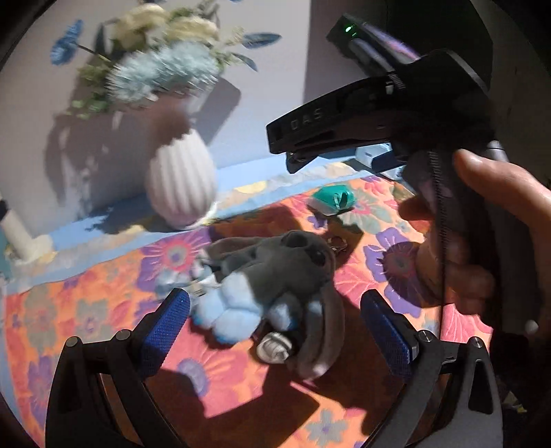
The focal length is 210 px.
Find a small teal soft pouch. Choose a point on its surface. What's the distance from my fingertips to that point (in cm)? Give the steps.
Where the fingertips would meet: at (272, 285), depth ≈ 13.1 cm
Small teal soft pouch: at (332, 200), depth ≈ 25.2 cm
Forward = object depth - fingertip depth = 25.2 - 13.1 = 12.1 cm
Right of the fingertips ≈ 7.3 cm
Down from the fingertips ≈ -7.1 cm
Distance = √(forward² + right² + down²) = √(12.1² + 7.3² + (-7.1)²) = 15.8 cm
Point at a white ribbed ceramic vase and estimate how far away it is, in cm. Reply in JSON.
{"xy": [182, 179], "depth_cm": 20.5}
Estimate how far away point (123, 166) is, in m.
0.279
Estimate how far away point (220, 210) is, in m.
0.282
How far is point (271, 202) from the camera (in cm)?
29.0
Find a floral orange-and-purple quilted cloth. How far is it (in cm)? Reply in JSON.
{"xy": [103, 310], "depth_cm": 16.6}
